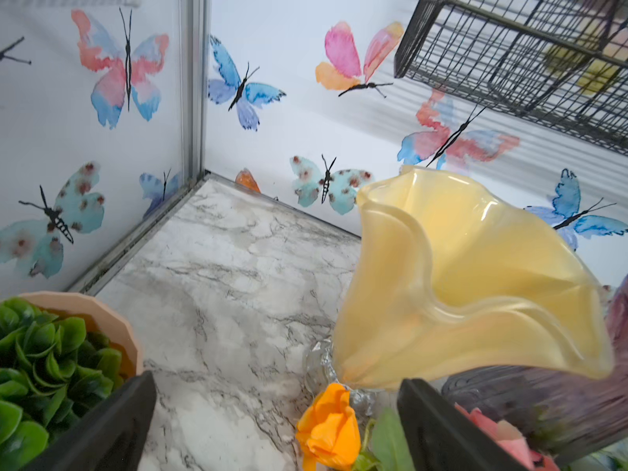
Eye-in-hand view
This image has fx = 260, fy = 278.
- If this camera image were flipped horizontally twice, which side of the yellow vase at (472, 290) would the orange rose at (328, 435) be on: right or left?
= left
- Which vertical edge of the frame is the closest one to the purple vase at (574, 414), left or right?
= right
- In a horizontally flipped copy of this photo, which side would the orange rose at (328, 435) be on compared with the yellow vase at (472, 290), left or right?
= right
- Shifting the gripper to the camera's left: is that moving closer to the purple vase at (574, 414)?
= no
